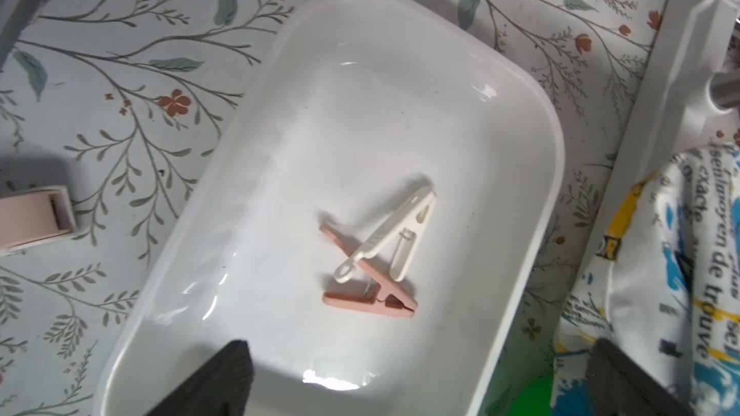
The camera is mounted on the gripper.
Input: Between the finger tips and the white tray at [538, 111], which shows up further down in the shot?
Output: The finger tips.
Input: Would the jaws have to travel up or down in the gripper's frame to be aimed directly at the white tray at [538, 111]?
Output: Up.
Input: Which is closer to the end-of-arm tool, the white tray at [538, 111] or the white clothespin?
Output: The white clothespin.
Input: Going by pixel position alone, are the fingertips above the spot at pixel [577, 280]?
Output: No.
